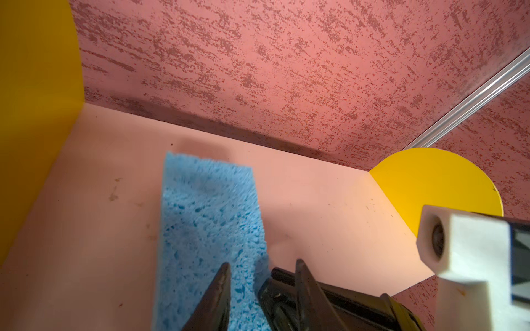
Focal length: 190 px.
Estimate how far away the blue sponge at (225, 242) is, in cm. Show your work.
Real span ≈ 7.4 cm
Opposite edges: (159, 242), (265, 242)
Apparent span = 265 - 159 = 106 px
Distance from the camera = focal length · real span / apparent span = 190 · 7.4 / 106 = 13.3 cm
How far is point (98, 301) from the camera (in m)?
0.100
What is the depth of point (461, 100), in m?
0.547
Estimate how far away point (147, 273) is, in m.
0.117
